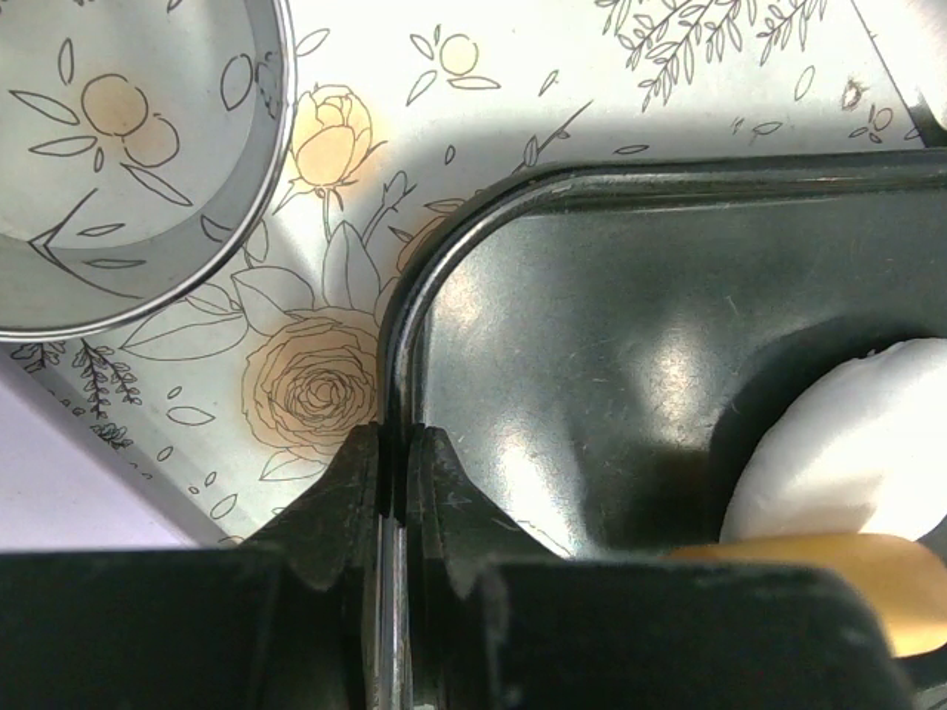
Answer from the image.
The wooden roller at 894,570 sits 0.16 m from the gripper's fingertips.
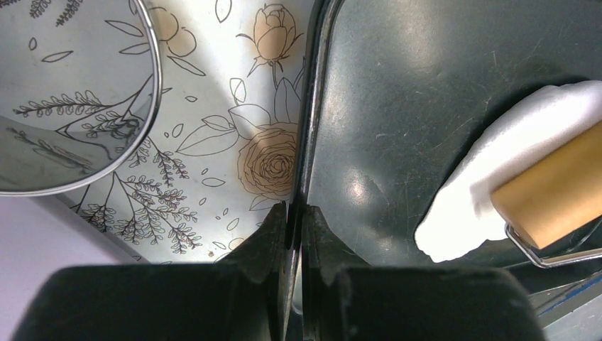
The tray at 425,65 sits 0.09 m from the gripper's fingertips.
